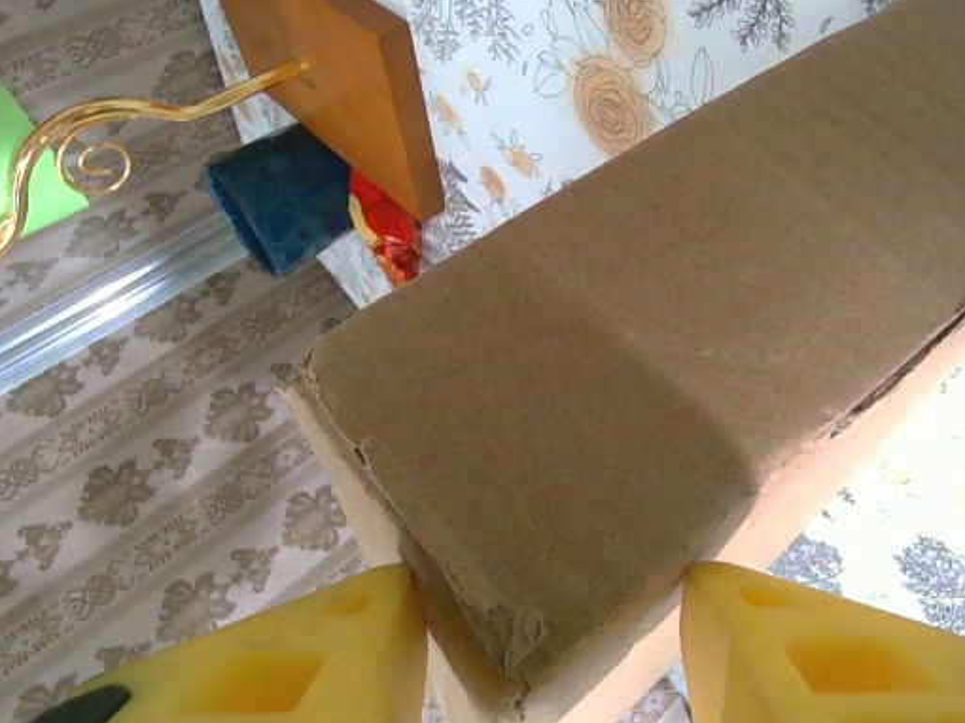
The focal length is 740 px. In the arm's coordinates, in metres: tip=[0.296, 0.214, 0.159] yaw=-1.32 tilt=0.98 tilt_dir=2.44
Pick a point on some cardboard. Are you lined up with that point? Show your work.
Cardboard: pixel (642, 379)
Going straight down, the gripper lands at: (558, 599)
Offset right in the image: about -0.013 m (as if seen from straight overhead; perspective puts the point's pixel right of the landing spot)
Offset up in the image: about 0.011 m
Image right, in the arm's axes = (cos(yaw), sin(yaw)) = (cos(-1.32), sin(-1.32)) = (0.248, -0.969)
Image up, in the arm's axes = (-sin(yaw), cos(yaw)) = (0.969, 0.248)
Move = offset right * image right + offset up * image up = -0.013 * (0.248, -0.969) + 0.011 * (0.969, 0.248) = (0.007, 0.015) m
Goal = tip + move = (0.296, 0.214) + (0.007, 0.015) = (0.303, 0.229) m
Distance to move = sqrt(0.007^2 + 0.015^2) = 0.017 m
Lined up (within 0.02 m)? 0.017 < 0.02, so yes
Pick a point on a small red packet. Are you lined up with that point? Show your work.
Small red packet: pixel (385, 224)
Going straight down, the gripper lands at: (558, 599)
Offset right in the image: about -0.288 m
Offset up in the image: about -0.238 m (as if seen from straight overhead; perspective puts the point's pixel above the landing spot)
Image right, in the arm's axes = (cos(yaw), sin(yaw)) = (cos(-1.32), sin(-1.32)) = (0.248, -0.969)
Image up, in the arm's axes = (-sin(yaw), cos(yaw)) = (0.969, 0.248)
Move = offset right * image right + offset up * image up = -0.288 * (0.248, -0.969) + (-0.238) * (0.969, 0.248) = (-0.302, 0.220) m
Goal = tip + move = (0.296, 0.214) + (-0.302, 0.220) = (-0.006, 0.434) m
Distance to move = sqrt((-0.302)^2 + 0.220^2) = 0.374 m
Lined up (within 0.02 m)? 0.374 >= 0.02, so no
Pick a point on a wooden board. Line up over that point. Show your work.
Wooden board: pixel (288, 10)
Going straight down, the gripper lands at: (558, 599)
Offset right in the image: about -0.360 m
Offset up in the image: about -0.130 m (as if seen from straight overhead; perspective puts the point's pixel above the landing spot)
Image right, in the arm's axes = (cos(yaw), sin(yaw)) = (cos(-1.32), sin(-1.32)) = (0.248, -0.969)
Image up, in the arm's axes = (-sin(yaw), cos(yaw)) = (0.969, 0.248)
Move = offset right * image right + offset up * image up = -0.360 * (0.248, -0.969) + (-0.130) * (0.969, 0.248) = (-0.215, 0.317) m
Goal = tip + move = (0.296, 0.214) + (-0.215, 0.317) = (0.081, 0.531) m
Distance to move = sqrt((-0.215)^2 + 0.317^2) = 0.383 m
Already lined up (within 0.02 m)? 0.383 >= 0.02, so no
